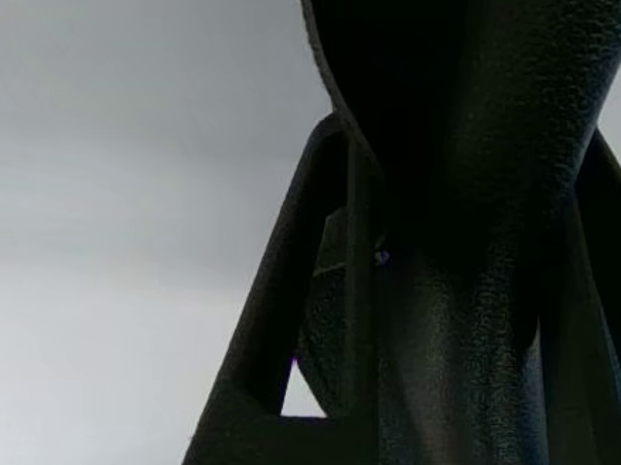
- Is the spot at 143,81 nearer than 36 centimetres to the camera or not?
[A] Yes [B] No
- A
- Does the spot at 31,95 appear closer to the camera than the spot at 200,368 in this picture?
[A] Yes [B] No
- A
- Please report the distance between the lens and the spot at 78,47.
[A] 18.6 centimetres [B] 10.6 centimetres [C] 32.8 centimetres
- A
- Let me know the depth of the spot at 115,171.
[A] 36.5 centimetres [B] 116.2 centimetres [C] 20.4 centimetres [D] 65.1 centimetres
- C
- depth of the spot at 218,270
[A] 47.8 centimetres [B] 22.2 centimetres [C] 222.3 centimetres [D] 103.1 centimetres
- B
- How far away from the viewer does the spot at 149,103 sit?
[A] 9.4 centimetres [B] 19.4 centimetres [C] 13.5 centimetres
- B
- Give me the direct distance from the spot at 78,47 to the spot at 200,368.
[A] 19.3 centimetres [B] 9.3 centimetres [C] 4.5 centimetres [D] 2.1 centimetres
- B
